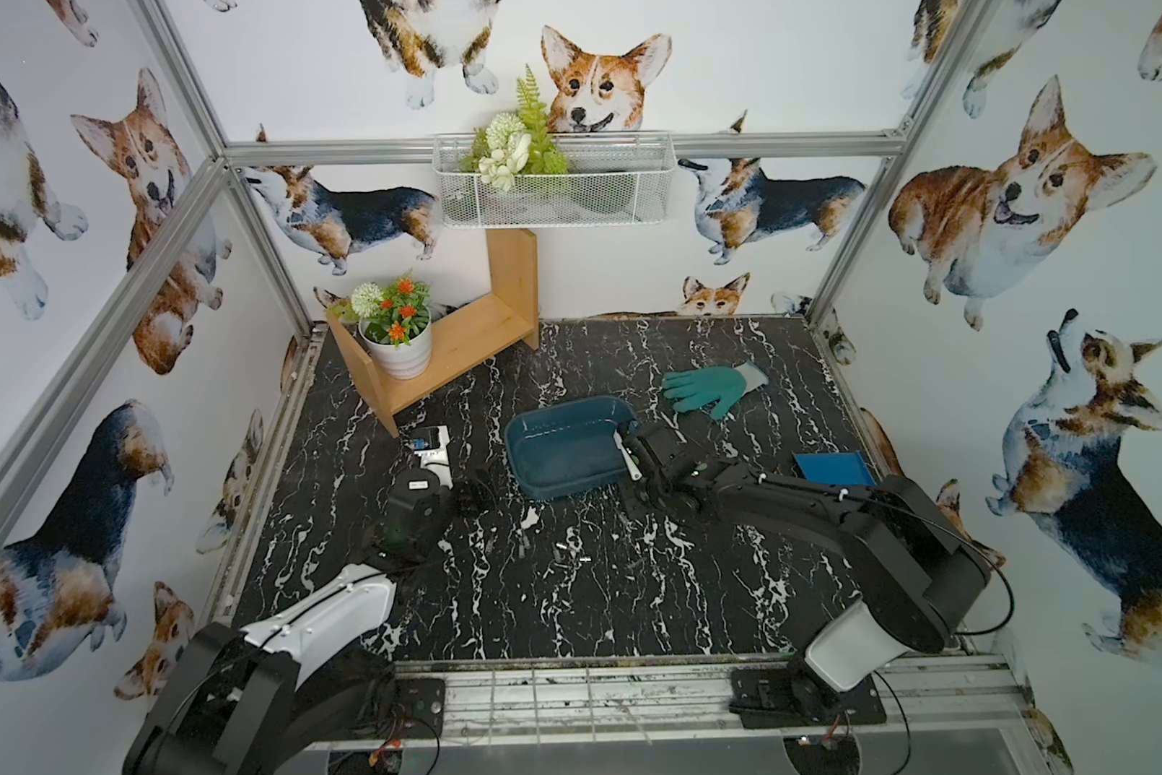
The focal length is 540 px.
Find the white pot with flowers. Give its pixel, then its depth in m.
(394, 318), 0.944 m
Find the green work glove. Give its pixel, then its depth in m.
(723, 388), 1.101 m
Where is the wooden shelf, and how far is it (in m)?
(472, 331), 1.162 m
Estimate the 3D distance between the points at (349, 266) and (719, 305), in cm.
84.1
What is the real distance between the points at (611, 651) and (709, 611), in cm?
16.7
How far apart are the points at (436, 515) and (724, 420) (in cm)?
63.2
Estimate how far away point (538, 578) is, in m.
0.873
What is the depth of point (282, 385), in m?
1.184
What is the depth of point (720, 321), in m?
1.250
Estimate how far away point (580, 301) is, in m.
1.257
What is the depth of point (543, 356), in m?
1.181
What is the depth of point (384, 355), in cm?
97.9
